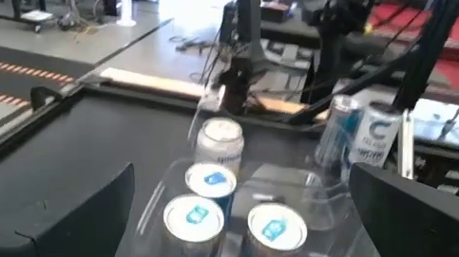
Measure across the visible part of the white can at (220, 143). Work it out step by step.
True span ≈ 6.4 cm
Edge pixels: (196, 139), (242, 148)
Span in the image = √((242 − 196)² + (148 − 139)²) = 47 px
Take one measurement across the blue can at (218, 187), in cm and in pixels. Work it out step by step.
True span ≈ 5.6 cm
Edge pixels: (194, 164), (232, 201)
Span in the image = √((232 − 194)² + (201 − 164)²) = 53 px
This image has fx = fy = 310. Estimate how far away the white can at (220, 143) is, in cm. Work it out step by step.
Distance from the camera = focal length × true span ÷ span in the image = 310 × 6.4 ÷ 47 = 42.2 cm
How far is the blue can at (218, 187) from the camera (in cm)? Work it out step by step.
Distance from the camera = focal length × true span ÷ span in the image = 310 × 5.6 ÷ 53 = 32.8 cm
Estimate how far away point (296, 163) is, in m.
0.613
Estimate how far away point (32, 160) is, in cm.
51.8
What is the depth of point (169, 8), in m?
5.418
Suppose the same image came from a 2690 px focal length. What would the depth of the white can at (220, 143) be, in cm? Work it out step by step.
Distance from the camera = focal length × true span ÷ span in the image = 2690 × 6.4 ÷ 47 = 366.3 cm
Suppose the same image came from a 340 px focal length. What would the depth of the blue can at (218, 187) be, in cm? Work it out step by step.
Distance from the camera = focal length × true span ÷ span in the image = 340 × 5.6 ÷ 53 = 35.9 cm
